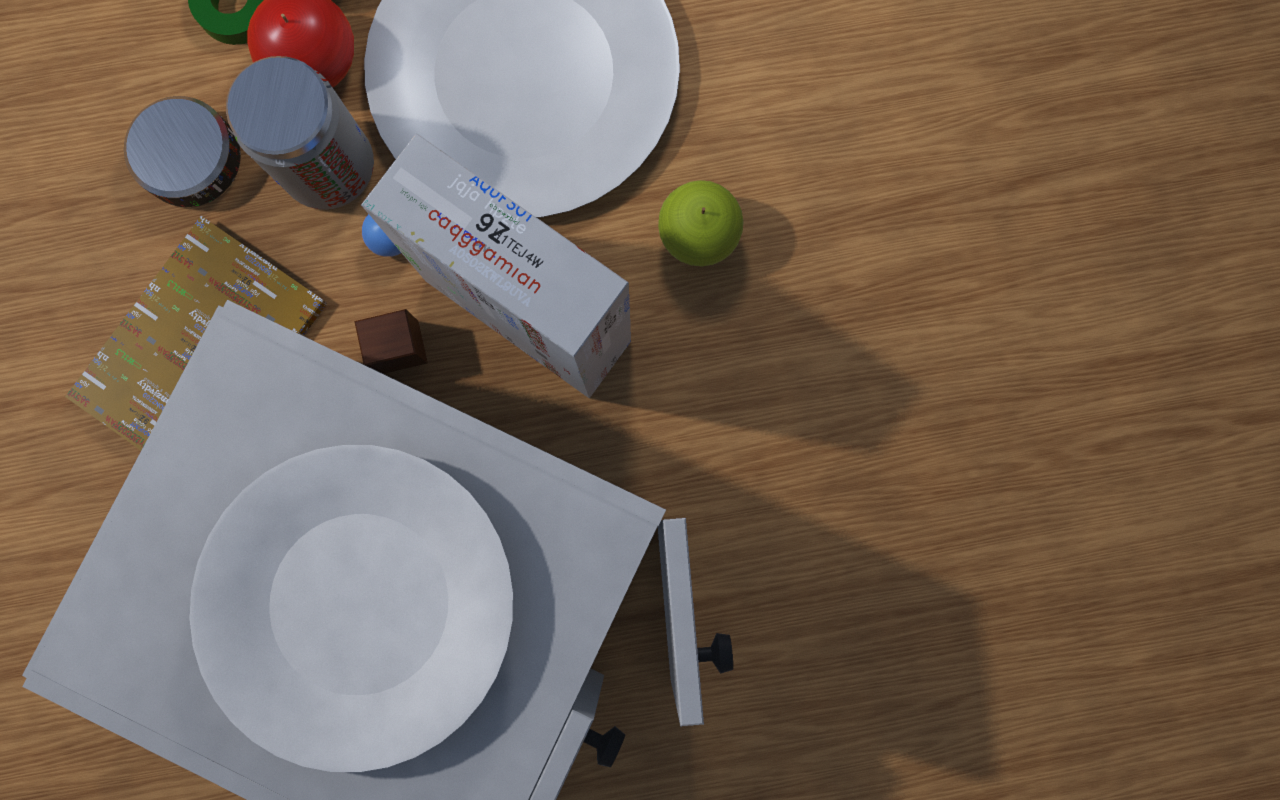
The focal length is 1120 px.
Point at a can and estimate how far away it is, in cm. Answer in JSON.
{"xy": [182, 151], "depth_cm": 89.8}
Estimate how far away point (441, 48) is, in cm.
94.1
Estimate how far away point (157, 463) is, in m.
0.69
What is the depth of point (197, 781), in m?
0.88
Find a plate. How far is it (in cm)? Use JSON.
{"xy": [351, 608], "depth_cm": 67.4}
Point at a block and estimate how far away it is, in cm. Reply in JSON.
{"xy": [391, 341], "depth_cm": 86.3}
